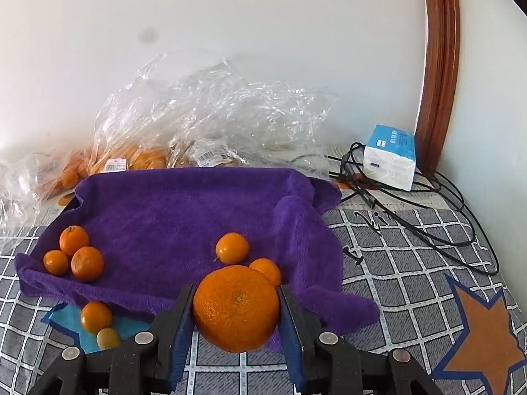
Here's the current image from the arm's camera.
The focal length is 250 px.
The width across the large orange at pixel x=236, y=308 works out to 37 mm.
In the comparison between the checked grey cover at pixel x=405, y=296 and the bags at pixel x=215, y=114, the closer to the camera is the checked grey cover.
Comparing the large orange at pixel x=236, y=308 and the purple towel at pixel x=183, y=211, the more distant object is the purple towel.
